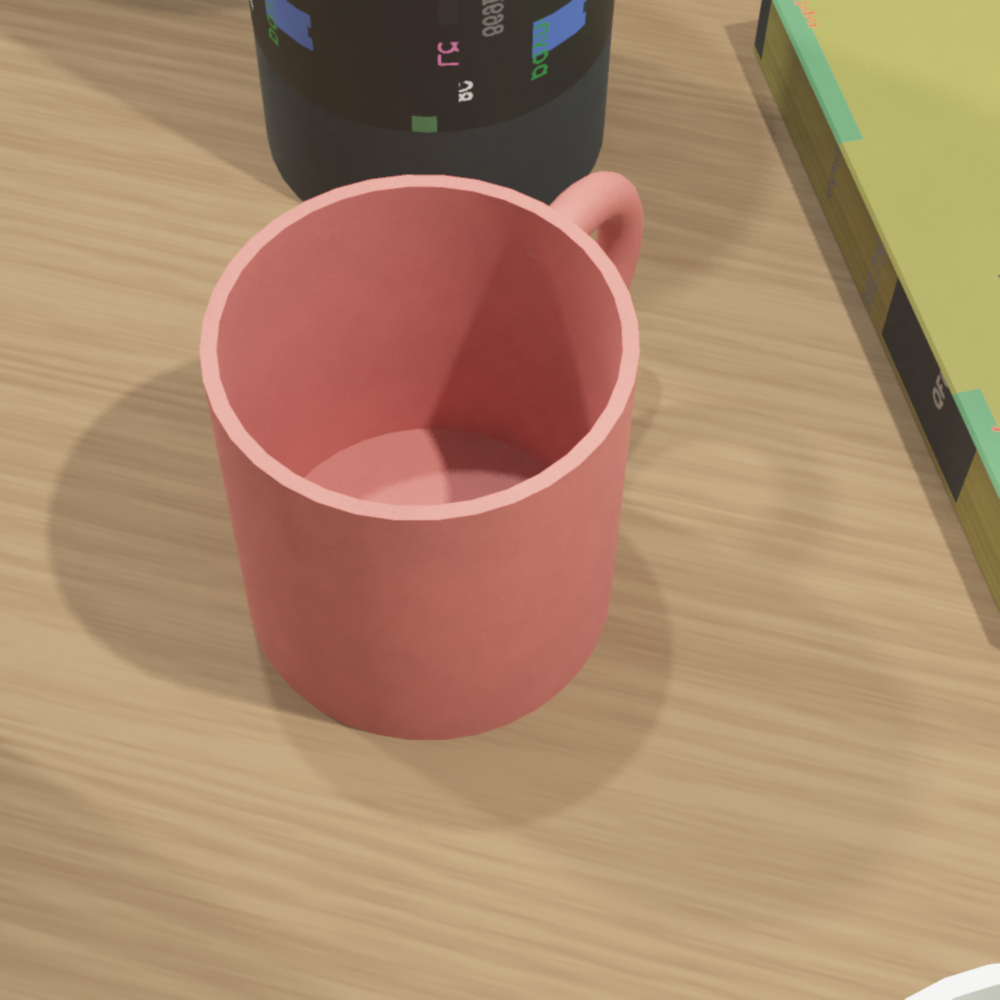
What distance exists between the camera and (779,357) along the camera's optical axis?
17.63 inches

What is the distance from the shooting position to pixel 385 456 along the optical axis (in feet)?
1.40

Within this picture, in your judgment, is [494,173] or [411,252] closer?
[411,252]

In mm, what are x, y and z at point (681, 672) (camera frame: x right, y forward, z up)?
(39, 401, -37)

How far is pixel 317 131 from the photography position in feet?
1.46

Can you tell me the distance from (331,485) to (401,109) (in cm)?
8.7

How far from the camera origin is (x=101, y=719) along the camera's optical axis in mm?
393

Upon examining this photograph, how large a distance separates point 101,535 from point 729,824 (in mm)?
152

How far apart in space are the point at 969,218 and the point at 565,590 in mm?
150

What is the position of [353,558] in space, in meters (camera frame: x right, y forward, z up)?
(-0.026, 0.334, -0.010)

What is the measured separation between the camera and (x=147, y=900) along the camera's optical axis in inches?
14.62

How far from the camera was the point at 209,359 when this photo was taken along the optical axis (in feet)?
1.11

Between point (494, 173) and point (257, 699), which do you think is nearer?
point (257, 699)

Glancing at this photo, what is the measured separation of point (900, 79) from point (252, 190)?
0.16 m

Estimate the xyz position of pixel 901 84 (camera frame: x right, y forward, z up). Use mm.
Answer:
(99, 464, 103)

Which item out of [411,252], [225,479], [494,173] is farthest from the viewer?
[494,173]

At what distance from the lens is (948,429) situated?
1.372 feet

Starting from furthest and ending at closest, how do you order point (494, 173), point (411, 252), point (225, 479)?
point (494, 173) → point (411, 252) → point (225, 479)

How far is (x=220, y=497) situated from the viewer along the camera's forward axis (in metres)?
0.42

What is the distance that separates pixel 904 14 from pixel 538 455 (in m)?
0.16

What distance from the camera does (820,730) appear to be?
15.49 inches

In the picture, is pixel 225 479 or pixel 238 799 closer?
pixel 225 479

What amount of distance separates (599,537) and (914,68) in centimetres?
17.7
